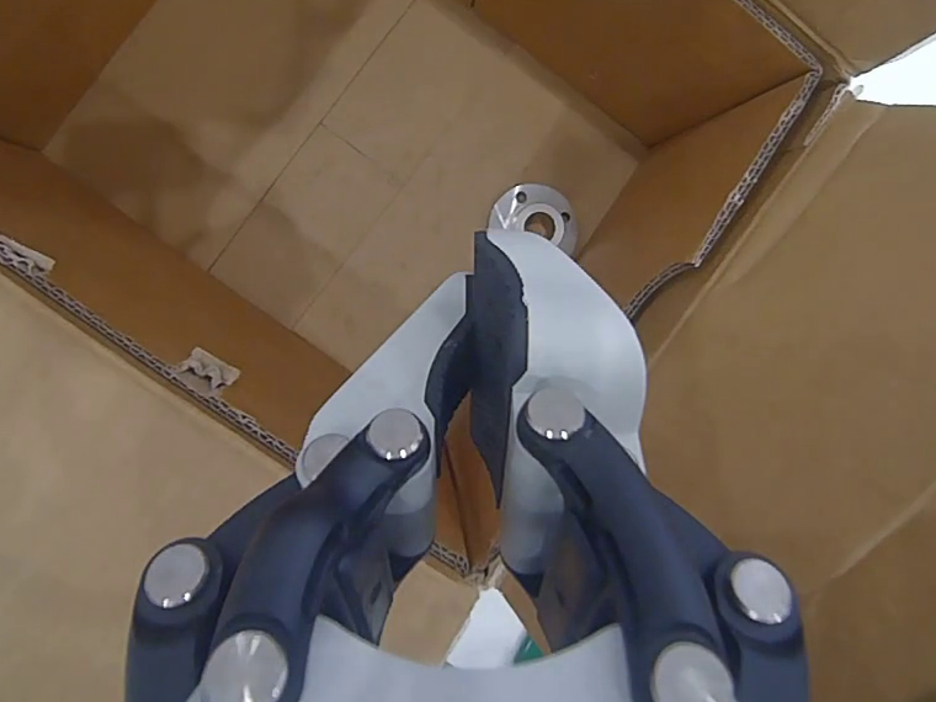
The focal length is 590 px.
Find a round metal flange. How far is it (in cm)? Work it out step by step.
Pixel: (533, 207)
Endpoints: (499, 199), (577, 226)
Span in the image = √((577 - 499)² + (226 - 199)²) = 83 px
Real span ≈ 5.0 cm
Depth = focal length × real span / span in the image = 590 × 5.0 / 83 = 35.5 cm
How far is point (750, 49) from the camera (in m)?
0.223
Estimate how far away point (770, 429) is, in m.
0.161
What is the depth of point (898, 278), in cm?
16.0
